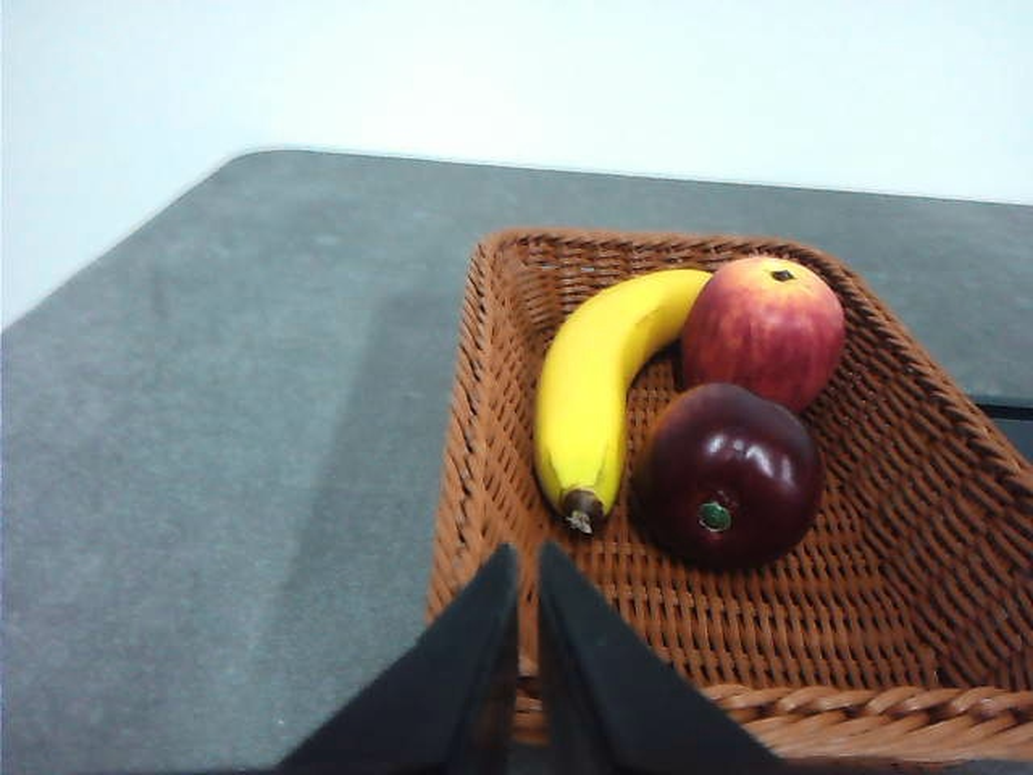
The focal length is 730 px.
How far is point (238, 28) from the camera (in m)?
0.637
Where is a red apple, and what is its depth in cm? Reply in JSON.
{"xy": [765, 331], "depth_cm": 30.9}
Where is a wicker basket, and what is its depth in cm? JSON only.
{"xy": [880, 645], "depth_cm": 24.5}
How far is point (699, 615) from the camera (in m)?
0.248
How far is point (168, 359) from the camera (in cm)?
37.9
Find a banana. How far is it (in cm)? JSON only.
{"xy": [615, 331], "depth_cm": 33.1}
